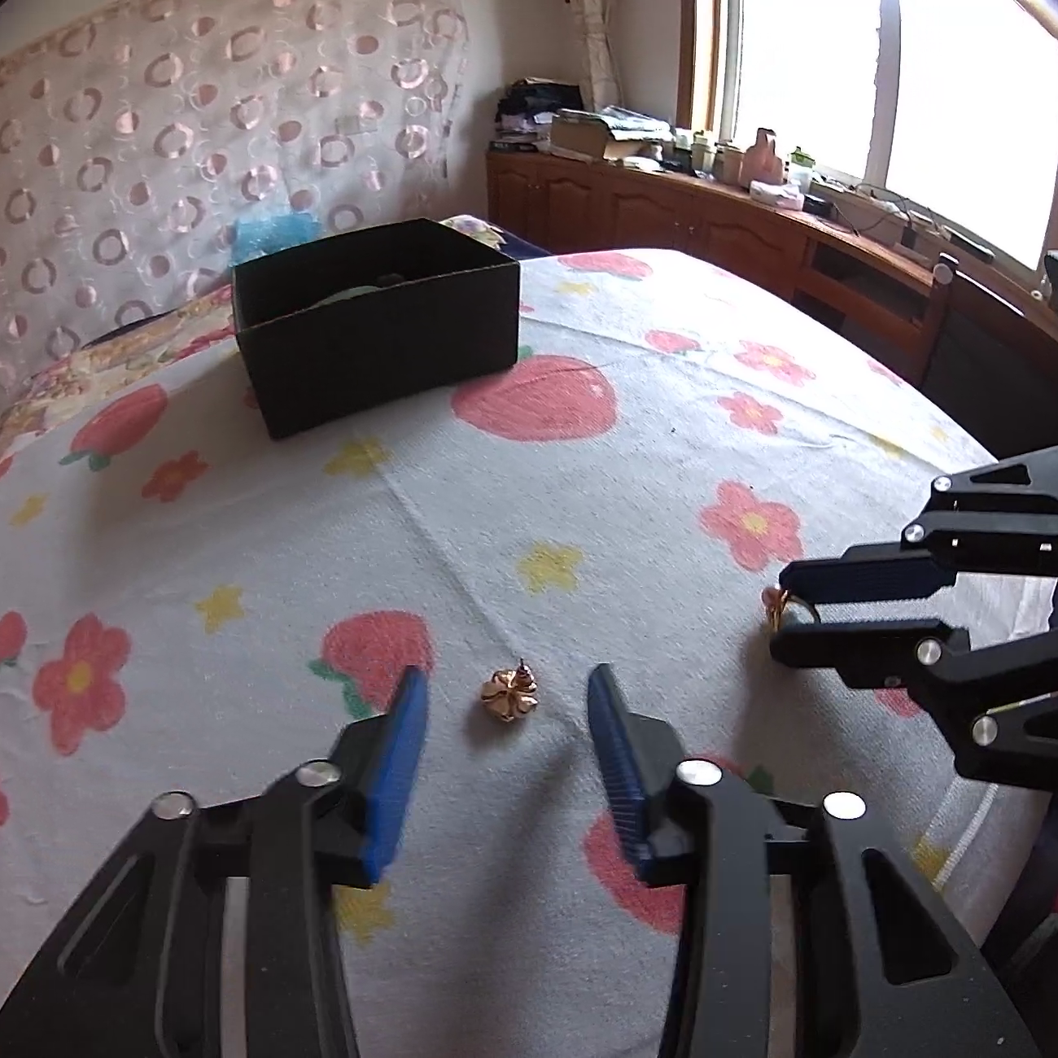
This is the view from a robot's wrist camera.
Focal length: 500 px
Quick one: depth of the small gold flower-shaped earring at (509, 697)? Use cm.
Depth: 12.8 centimeters.
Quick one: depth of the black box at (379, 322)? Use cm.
Depth: 18.7 centimeters.
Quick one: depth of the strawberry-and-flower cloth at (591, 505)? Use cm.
Depth: 17.8 centimeters.
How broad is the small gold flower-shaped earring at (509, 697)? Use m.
Around 0.015 meters across.
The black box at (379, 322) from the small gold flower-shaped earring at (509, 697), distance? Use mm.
I'd say 155 millimeters.
